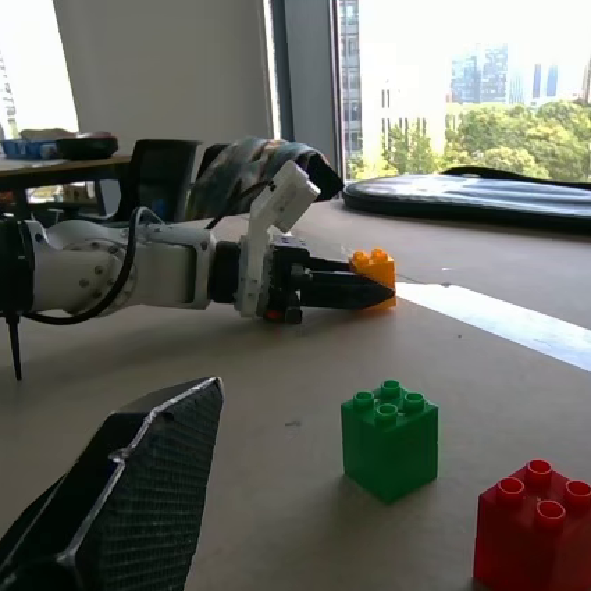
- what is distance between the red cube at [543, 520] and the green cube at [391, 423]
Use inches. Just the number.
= 3.0
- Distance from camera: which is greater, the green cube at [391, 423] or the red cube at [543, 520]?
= green cube
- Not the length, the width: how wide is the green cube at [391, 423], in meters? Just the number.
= 0.041
